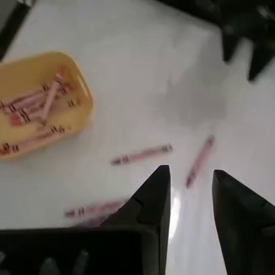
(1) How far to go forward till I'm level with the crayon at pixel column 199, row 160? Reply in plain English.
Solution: Looks like 10.3 inches.
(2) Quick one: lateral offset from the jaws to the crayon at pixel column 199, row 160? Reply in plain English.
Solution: Close to 1.4 inches right.
